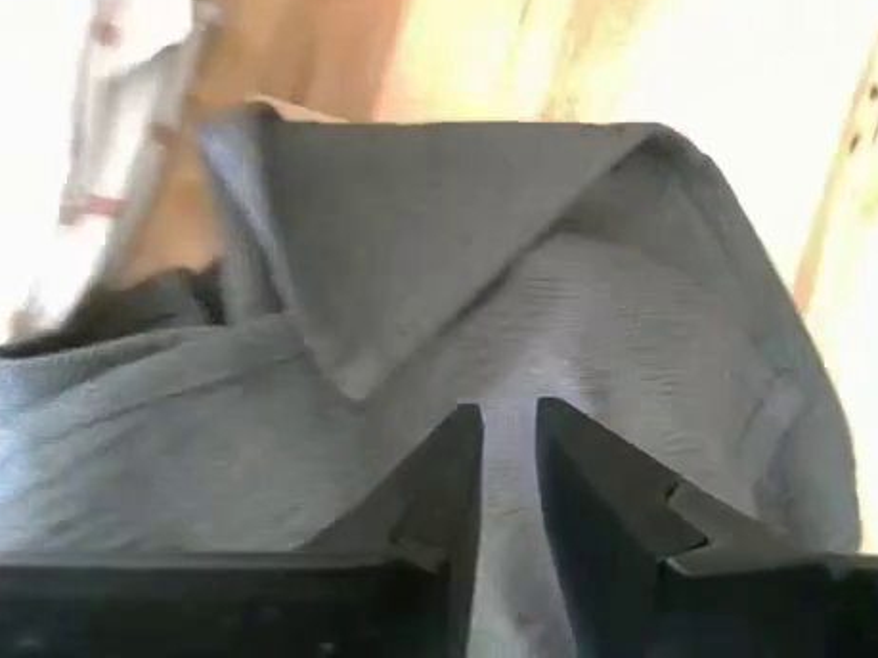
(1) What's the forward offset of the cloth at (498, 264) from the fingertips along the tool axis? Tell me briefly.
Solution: Estimated 9.0 cm.
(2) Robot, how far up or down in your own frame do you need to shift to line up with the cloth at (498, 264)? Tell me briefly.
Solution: Go 0.6 cm up.
